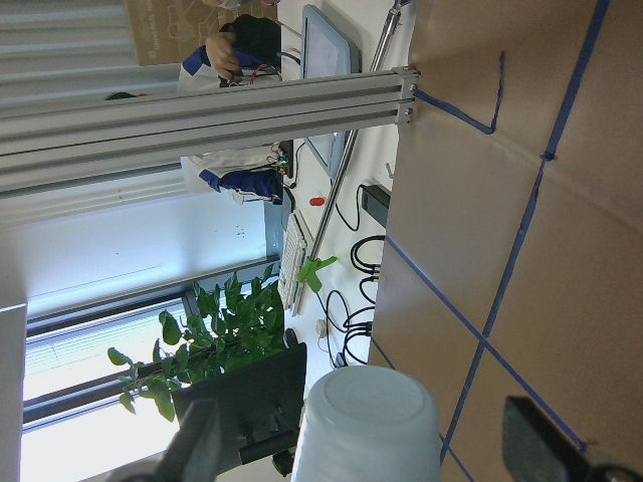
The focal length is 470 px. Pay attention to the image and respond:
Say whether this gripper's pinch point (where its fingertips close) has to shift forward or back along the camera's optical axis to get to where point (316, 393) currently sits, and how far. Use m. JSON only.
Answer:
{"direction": "forward", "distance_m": 0.033}

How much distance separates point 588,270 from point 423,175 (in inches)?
9.91

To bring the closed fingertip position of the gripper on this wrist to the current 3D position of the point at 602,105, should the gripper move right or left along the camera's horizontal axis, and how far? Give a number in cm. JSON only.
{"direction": "right", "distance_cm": 21.3}

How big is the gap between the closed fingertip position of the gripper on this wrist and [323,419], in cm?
2.8

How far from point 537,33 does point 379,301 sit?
1.704 feet

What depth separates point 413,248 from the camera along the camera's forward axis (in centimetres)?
68.7

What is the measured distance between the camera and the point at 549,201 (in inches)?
17.56

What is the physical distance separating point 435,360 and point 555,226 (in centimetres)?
32.7

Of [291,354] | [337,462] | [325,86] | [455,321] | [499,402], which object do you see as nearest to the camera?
[337,462]

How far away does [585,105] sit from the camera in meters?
0.39

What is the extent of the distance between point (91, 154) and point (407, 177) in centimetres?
39.8

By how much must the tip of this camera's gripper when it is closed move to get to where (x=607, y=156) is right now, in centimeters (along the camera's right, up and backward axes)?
(22.1, 12.7, -22.2)

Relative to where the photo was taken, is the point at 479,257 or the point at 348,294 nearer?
the point at 479,257

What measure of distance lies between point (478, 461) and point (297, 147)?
0.86m

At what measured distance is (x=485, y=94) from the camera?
48.9 centimetres

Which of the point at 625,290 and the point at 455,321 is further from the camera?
the point at 455,321

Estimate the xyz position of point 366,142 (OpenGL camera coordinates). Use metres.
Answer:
(0.081, 0.189, -0.892)

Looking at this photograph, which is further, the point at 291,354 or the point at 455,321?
the point at 291,354

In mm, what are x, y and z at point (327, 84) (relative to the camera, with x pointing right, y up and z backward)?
(4, 178, -531)

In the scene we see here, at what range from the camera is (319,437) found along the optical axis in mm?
183

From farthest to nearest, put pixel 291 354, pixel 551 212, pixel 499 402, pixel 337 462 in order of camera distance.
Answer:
pixel 291 354, pixel 499 402, pixel 551 212, pixel 337 462

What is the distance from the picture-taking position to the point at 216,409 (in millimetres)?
146

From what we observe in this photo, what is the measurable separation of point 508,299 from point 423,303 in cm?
18.1

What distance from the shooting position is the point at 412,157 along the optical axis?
0.63 metres

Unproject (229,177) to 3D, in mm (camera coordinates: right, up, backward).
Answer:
(-332, 225, -1651)

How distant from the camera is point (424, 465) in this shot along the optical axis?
17.8cm

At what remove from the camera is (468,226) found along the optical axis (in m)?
0.56
